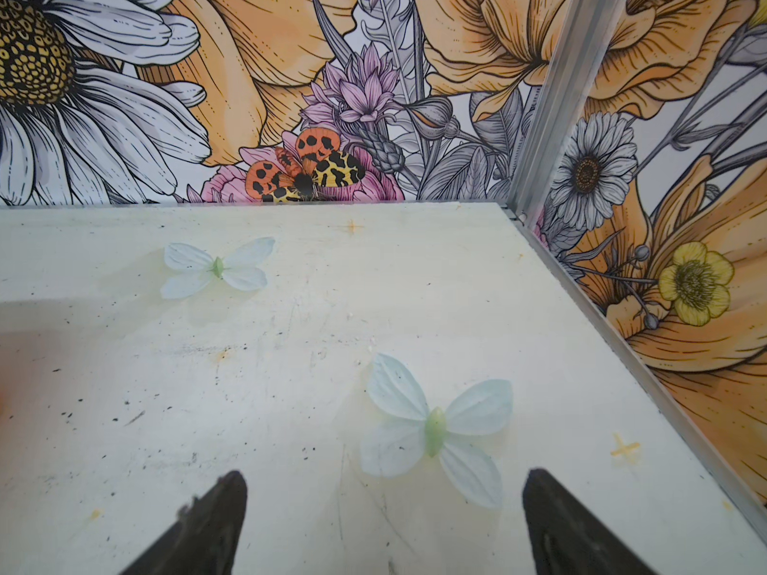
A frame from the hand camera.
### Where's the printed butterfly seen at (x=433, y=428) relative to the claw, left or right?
Right.

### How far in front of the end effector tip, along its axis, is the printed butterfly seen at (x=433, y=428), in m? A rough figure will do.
~0.09 m.

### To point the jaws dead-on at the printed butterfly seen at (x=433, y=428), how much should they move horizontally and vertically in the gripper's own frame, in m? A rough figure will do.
Right: 0.03 m / down: 0.08 m.

